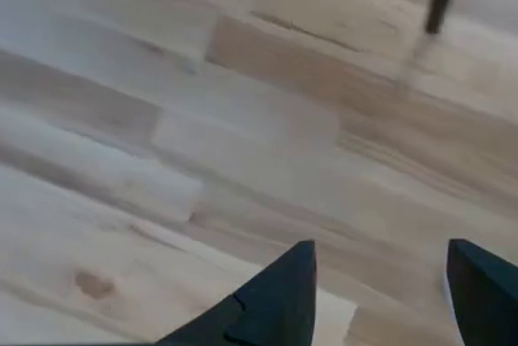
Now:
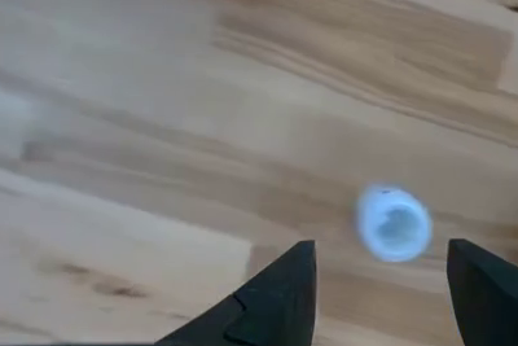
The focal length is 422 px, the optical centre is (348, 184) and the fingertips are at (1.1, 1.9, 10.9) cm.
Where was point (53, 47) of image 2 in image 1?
[221, 142]
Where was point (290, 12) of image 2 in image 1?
[400, 123]
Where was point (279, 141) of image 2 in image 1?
[384, 225]
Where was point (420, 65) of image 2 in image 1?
[506, 169]
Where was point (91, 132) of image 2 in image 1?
[241, 208]
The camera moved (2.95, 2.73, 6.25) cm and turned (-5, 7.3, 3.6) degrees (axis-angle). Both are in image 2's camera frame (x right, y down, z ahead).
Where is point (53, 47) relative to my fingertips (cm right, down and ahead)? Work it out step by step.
Match in image 1: (221, 142)
Lens distortion: small
Without the rotation = (221, 142) rotated by (5, -7.3, -3.6) degrees = (154, 112)
Disparity in x = 154 − 53 = 101 px
Pixels from centre = 154 − 348 = -194 px
Depth = (focal length × move right − pixels from centre × move ahead) ÷ disparity = (422 × 2.95 − (-194) × 6.25) ÷ 101 = (1244.9 − (-1212.5)) ÷ 101 = 2457.4 ÷ 101 = 24.3 cm
Right of the camera ≈ -17.2 cm
Down from the camera ≈ -8.0 cm
From the fingertips = (right, down, depth) − fingertips = (-17.2, -8.0, 24.3) − (1.1, 1.9, 10.9) = (-18.3, -9.9, 13.4) cm
Between the fingers? no
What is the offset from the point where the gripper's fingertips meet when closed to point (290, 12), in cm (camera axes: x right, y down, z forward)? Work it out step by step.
Match in image 1: (400, 123)
Lens distortion: small
Without the rotation = (400, 123) rotated by (5, -7.3, -3.6) degrees = (341, 84)
Disparity in y = 84 − 12 = 72 px
Pixels from centre = 84 − 184 = -100 px
Depth = (focal length × move down − pixels from centre × move ahead) ÷ disparity = (422 × 2.73 − (-100) × 6.25) ÷ 72 = (1152.06 − (-625)) ÷ 72 = 1777.06 ÷ 72 = 24.7 cm
Right of the camera = (x − centre x) × depth ÷ focal length = (290 − 348) × 24.7 ÷ 422 = -3.4 cm
Down from the camera = (y − centre y) × depth ÷ focal length = (12 − 184) × 24.7 ÷ 422 = -10.1 cm
From the fingertips = (right, down, depth) − fingertips = (-3.4, -10.1, 24.7) − (1.1, 1.9, 10.9) = (-4.5, -12.0, 13.8) cm
Between the fingers? no
